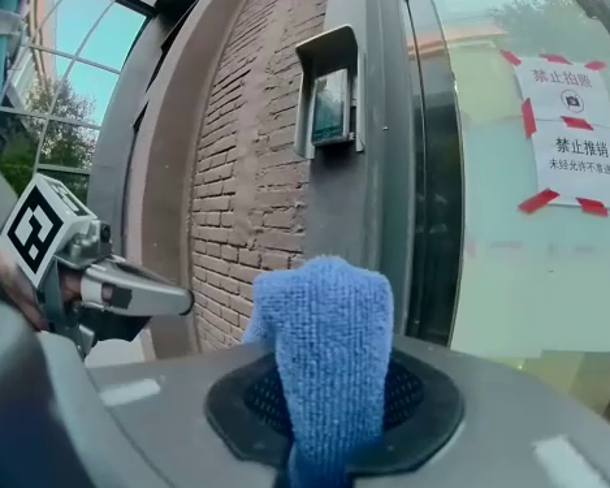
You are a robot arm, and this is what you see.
**Question:** Which is the more distant of point (341, 158) and point (337, 366)? Tell me briefly.
**Answer:** That would be point (341, 158).

**Question:** point (351, 155) further than 100 mm from cam
Return a boolean.
**Answer:** true

**Question:** I'd like the distance from the camera to point (455, 284). A rough figure will do. Tell me briefly.
**Answer:** I'd say 372 mm.

**Question:** Nearer to camera: point (415, 228), or point (251, 99)? Tell me briefly.
**Answer:** Should be point (415, 228).

**Question:** Guess how far point (325, 177) is from the lens. A rough figure will do. Tell me briefly.
**Answer:** Looks like 367 mm.

